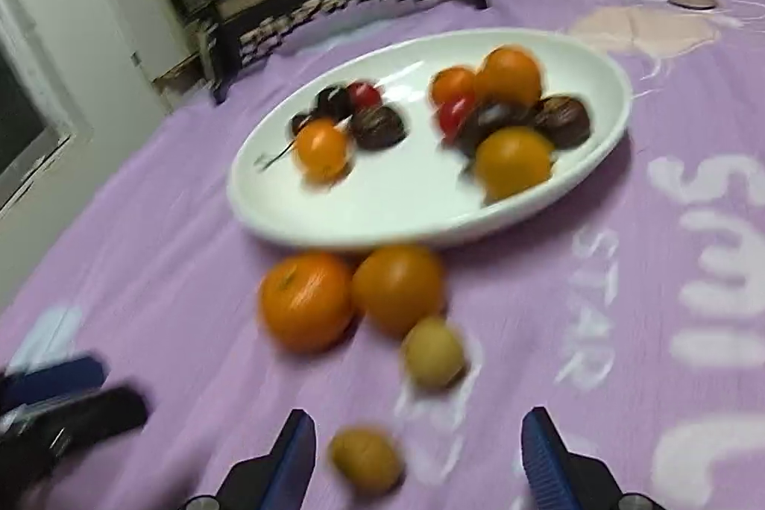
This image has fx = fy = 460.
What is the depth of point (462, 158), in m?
0.258
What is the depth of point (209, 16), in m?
0.498
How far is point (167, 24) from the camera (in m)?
1.201
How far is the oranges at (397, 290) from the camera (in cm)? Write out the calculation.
True size ~ 3.6 cm
Endpoints: (370, 318), (434, 254)
Size in the image = sqrt((434 - 370)**2 + (318 - 254)**2) = 91 px
Depth = focal length * true size / size in the image = 460 * 3.6 / 91 = 18.2 cm
